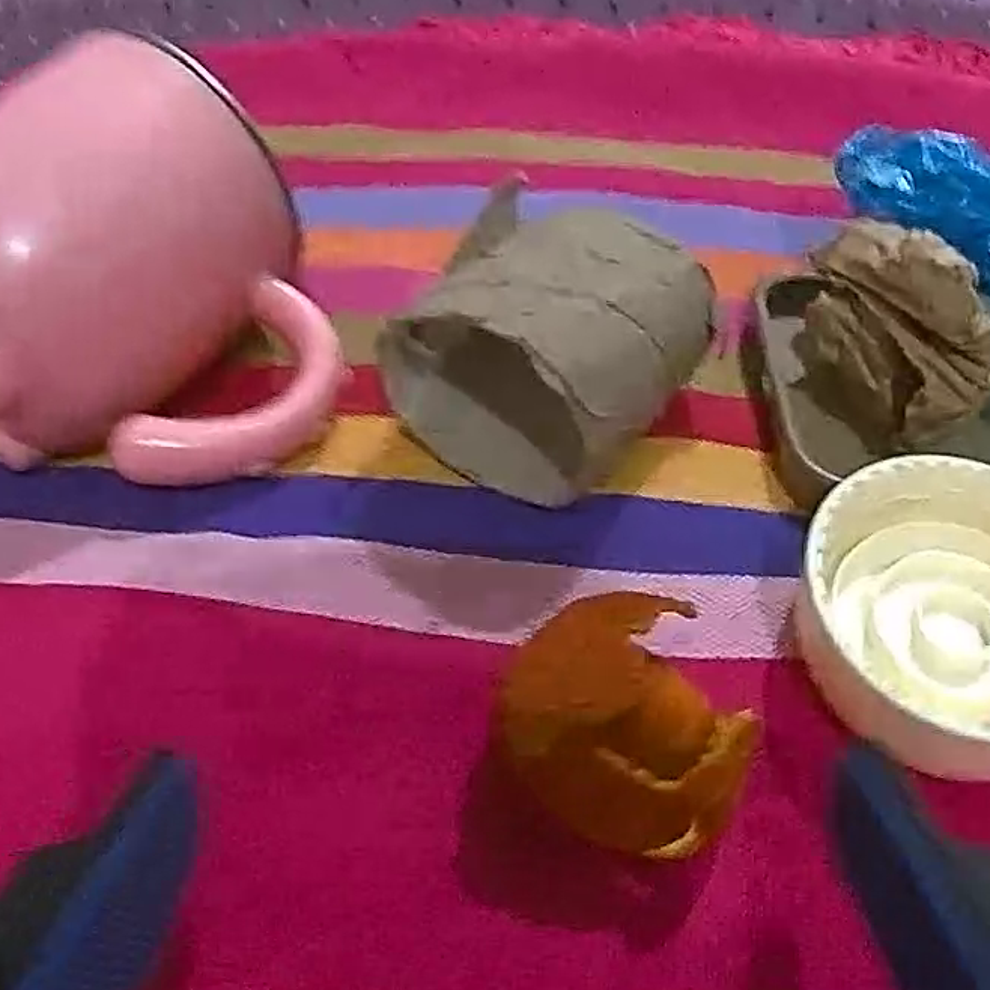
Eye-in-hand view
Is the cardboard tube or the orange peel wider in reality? the cardboard tube
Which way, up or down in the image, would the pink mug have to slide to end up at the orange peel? down
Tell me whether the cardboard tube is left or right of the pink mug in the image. right
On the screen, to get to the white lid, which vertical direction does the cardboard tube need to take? down
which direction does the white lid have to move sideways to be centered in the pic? left
